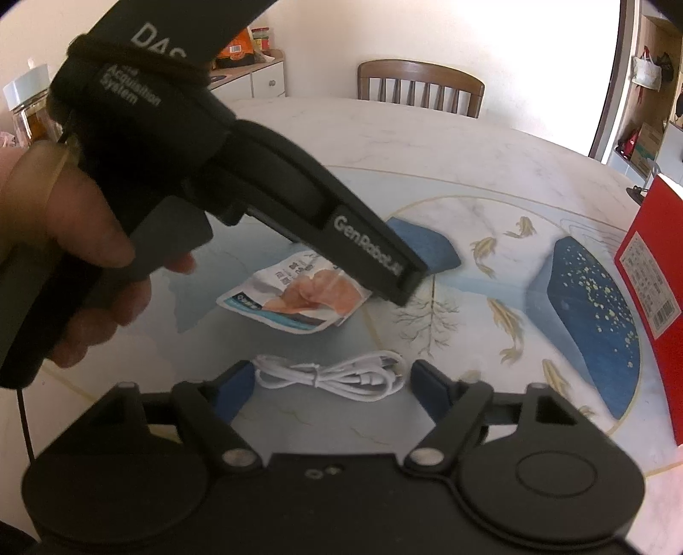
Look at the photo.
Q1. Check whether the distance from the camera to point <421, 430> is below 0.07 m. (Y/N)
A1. N

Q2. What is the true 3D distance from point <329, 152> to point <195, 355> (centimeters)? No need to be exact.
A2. 28 cm

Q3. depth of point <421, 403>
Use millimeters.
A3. 120 mm

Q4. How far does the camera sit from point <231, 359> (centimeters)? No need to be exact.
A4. 17 cm

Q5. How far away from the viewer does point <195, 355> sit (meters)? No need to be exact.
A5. 0.17 m

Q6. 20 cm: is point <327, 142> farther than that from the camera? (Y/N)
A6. Y

